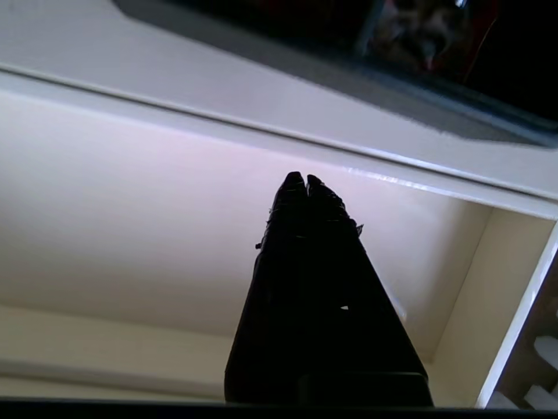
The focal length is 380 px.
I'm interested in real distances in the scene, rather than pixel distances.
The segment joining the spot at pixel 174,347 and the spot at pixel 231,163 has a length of 6.4 in.
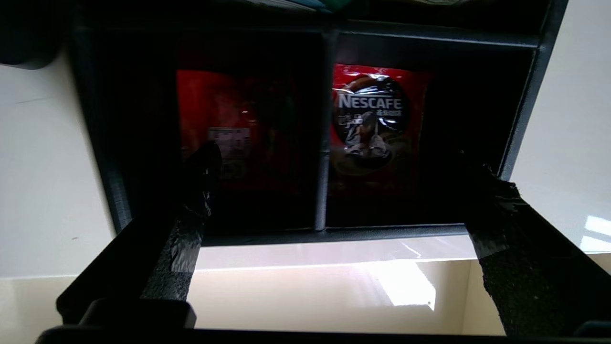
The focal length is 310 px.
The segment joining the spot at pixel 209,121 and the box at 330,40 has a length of 3.3 in.
